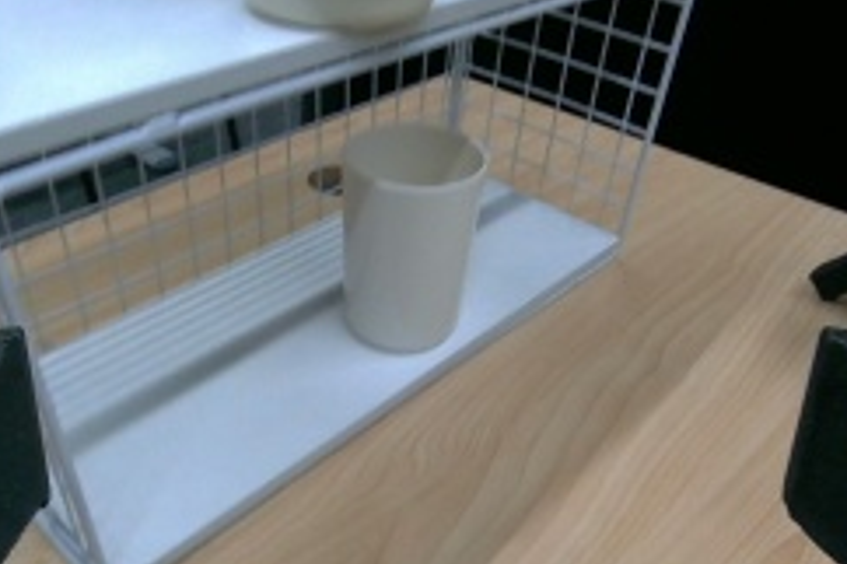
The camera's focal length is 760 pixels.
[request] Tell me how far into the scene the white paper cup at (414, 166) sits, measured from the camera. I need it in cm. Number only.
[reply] 40.6
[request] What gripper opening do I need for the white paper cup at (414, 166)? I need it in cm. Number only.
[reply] 6.2
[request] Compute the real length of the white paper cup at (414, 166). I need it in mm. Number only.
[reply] 119
